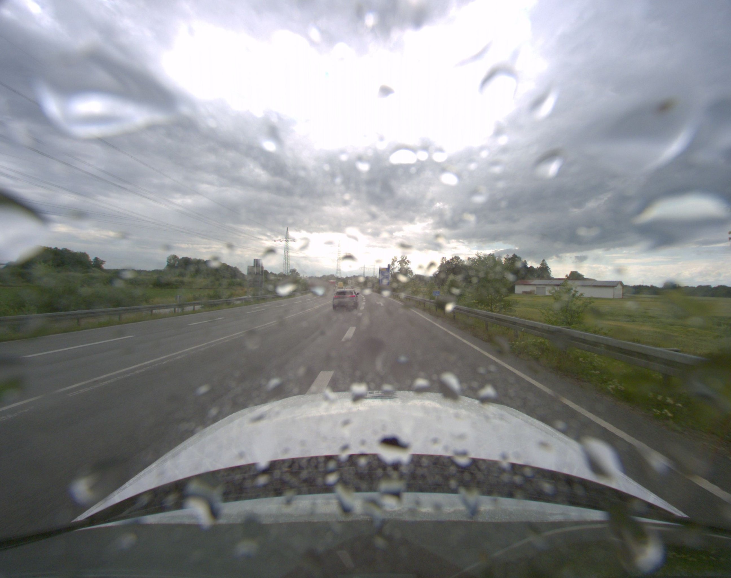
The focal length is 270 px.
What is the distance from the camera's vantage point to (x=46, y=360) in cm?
634

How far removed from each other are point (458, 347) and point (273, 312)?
14.5 metres

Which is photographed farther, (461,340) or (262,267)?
(262,267)

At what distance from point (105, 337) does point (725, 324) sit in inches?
794

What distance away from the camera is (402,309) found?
18982mm

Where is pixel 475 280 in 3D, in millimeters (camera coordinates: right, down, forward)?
(9890, -602, 25870)

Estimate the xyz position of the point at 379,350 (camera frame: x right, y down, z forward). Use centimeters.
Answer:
(21, 154, 680)

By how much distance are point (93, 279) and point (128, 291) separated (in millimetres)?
66206

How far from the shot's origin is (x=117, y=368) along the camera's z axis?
5443 millimetres

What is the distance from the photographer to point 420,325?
436 inches

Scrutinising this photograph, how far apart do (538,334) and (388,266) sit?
214ft

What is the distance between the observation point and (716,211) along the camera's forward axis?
8.01 meters

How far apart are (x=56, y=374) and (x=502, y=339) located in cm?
990

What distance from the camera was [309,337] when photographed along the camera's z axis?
862 cm

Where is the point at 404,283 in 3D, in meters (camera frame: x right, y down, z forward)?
(6.94, -0.72, 56.63)

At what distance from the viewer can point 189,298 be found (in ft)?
175

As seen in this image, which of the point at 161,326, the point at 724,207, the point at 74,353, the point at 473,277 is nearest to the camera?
the point at 74,353

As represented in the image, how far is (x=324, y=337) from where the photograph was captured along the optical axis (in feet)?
28.5

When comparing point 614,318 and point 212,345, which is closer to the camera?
point 212,345

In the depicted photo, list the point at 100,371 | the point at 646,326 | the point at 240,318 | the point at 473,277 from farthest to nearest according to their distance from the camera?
the point at 646,326 > the point at 473,277 > the point at 240,318 > the point at 100,371

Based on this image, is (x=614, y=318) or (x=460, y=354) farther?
(x=614, y=318)

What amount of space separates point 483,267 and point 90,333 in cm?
2611

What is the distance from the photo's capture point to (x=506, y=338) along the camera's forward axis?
7.58 metres
